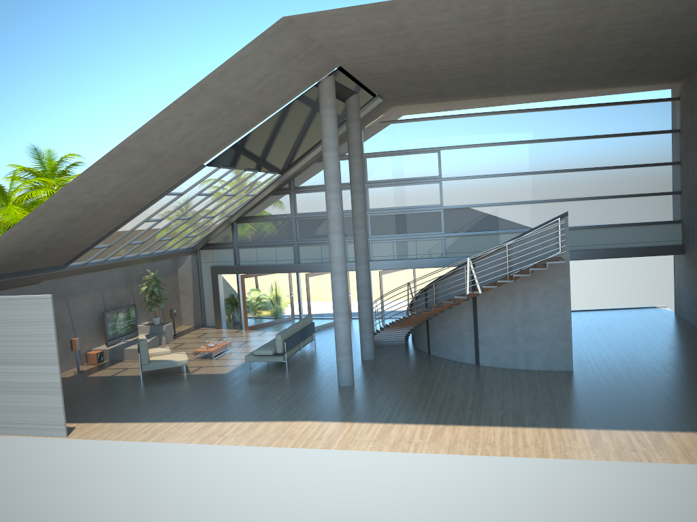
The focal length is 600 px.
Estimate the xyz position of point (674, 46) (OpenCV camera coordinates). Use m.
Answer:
(7.21, -4.75, 13.34)

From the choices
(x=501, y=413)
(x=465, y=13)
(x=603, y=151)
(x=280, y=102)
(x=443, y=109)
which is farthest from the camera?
(x=443, y=109)

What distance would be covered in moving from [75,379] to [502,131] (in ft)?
46.7

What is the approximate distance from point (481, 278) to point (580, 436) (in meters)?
5.10

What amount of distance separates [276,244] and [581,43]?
11685 mm

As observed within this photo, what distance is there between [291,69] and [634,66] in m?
9.04

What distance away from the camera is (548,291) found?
13713 mm

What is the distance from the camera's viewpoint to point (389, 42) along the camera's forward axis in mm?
11515

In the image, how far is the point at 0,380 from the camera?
11797 mm

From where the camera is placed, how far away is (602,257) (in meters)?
18.5

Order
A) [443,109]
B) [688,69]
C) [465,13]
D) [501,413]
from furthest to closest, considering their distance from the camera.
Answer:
[443,109] > [688,69] > [501,413] > [465,13]

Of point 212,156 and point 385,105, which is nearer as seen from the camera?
point 212,156

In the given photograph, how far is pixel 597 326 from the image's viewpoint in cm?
1819

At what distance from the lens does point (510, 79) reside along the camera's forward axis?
15.8 metres

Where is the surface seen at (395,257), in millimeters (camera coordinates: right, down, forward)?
(1514, -122, 19597)

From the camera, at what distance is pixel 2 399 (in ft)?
38.8

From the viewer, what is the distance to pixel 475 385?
13.2m

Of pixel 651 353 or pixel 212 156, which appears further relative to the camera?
pixel 651 353

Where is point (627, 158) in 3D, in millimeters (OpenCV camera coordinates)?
(8539, -3138, 18492)

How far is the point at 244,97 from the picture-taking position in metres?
11.8

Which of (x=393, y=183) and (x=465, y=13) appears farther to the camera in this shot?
(x=393, y=183)

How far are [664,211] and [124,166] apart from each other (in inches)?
617

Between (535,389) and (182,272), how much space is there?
14.4 m
